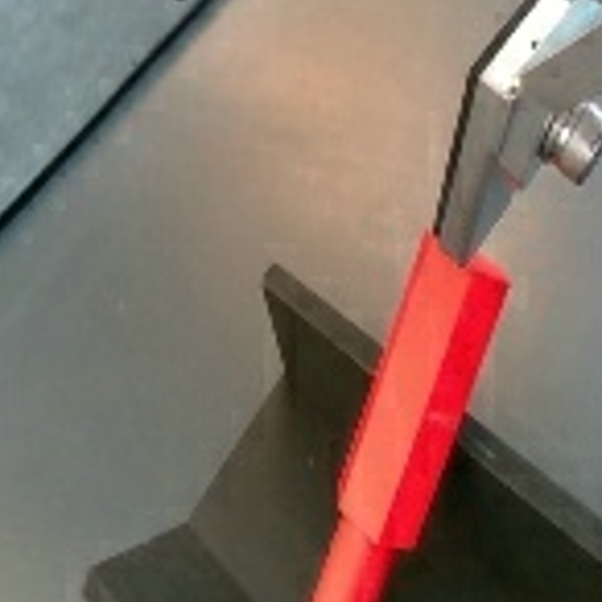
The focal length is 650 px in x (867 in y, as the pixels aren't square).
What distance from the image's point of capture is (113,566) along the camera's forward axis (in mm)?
184

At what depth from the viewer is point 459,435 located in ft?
0.550

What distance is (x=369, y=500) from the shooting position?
158 millimetres

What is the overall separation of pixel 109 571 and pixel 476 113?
0.443ft

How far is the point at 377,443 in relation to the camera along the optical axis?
15.6 centimetres

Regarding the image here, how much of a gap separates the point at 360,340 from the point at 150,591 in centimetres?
7.8

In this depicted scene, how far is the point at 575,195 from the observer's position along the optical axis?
0.251 meters

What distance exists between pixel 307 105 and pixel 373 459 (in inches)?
6.63

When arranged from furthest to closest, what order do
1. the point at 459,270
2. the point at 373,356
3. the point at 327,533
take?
1. the point at 327,533
2. the point at 373,356
3. the point at 459,270

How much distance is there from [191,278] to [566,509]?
15.7 centimetres

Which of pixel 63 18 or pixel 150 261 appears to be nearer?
pixel 150 261

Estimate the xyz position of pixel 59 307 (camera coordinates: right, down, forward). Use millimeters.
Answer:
(-101, 2, 268)

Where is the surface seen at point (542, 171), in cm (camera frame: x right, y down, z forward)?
(9.7, -3.9, 25.8)

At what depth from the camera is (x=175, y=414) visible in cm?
23.9

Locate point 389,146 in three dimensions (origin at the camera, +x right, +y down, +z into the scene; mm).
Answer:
(38, -50, 276)

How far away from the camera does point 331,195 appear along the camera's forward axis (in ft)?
0.886

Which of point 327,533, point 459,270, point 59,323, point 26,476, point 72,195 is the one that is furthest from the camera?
point 72,195

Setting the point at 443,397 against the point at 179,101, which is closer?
the point at 443,397

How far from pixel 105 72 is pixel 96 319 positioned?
0.333 feet

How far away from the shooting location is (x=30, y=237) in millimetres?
287

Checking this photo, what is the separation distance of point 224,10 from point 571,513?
257mm

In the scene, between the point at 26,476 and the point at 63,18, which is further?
the point at 63,18

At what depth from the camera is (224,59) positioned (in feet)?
1.039
